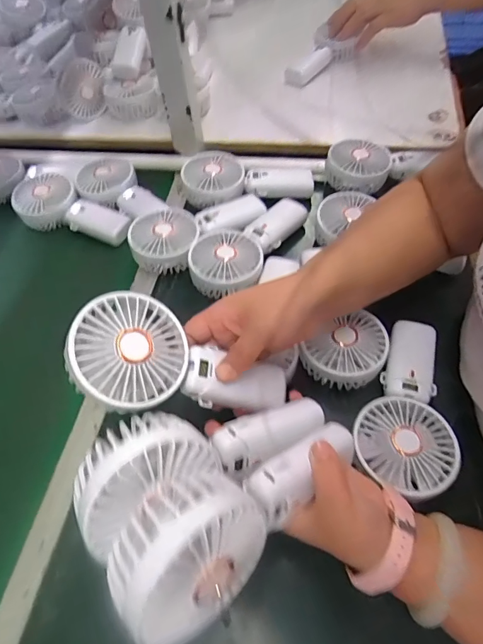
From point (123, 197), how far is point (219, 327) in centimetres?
34.5

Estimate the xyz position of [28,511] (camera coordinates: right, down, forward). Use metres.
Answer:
(-0.258, 0.229, 0.514)

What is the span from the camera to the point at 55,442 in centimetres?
55.7

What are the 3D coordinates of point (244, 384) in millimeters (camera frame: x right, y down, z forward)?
(2, 52, 352)

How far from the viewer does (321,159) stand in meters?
0.608

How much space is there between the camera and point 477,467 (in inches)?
17.36

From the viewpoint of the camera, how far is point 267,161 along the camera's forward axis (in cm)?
61.4

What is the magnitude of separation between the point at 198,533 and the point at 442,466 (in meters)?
0.248

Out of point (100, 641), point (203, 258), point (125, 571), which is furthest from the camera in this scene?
point (203, 258)

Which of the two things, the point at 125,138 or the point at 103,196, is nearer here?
the point at 103,196

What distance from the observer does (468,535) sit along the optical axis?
31.9cm

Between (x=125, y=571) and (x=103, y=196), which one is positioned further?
(x=103, y=196)

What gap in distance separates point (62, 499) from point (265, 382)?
0.224 metres

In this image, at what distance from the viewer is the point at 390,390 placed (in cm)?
41.3

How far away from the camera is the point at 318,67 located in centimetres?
72.7

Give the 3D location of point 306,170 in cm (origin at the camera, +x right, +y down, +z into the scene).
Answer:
(9.1, -21.4, 59.8)

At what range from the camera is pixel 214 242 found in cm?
51.8

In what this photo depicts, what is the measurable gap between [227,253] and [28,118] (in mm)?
494

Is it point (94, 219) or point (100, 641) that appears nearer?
point (100, 641)

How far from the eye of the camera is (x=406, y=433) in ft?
1.218

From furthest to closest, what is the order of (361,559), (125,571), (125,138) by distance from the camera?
(125,138) → (361,559) → (125,571)

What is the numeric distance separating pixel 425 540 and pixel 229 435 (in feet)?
0.561

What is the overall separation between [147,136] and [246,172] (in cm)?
20.2
